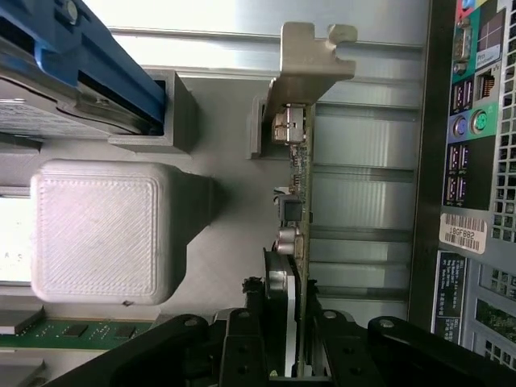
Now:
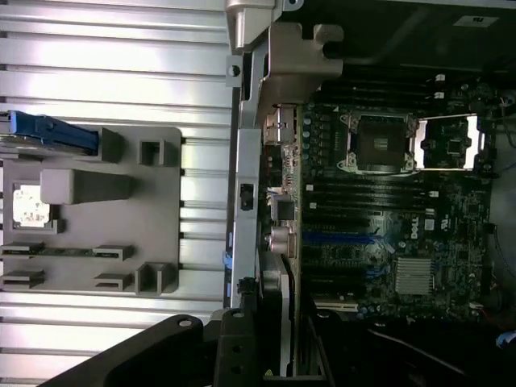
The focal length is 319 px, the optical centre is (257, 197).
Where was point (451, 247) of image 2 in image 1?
out of view
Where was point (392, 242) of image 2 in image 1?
out of view
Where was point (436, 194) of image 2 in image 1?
out of view
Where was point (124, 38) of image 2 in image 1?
out of view
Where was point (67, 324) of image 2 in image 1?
out of view
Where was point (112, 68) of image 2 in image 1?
out of view
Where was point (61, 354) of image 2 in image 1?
out of view
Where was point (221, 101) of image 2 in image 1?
[394, 34]
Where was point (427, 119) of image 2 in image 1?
out of view
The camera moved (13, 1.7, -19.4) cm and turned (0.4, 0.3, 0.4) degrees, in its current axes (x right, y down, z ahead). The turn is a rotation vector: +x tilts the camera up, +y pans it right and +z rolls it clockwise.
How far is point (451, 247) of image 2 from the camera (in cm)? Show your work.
In image 1: out of view, so can't triangulate
Estimated depth ~ 39.0 cm
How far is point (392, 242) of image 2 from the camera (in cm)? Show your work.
In image 1: out of view, so can't triangulate
Estimated depth ~ 38.8 cm
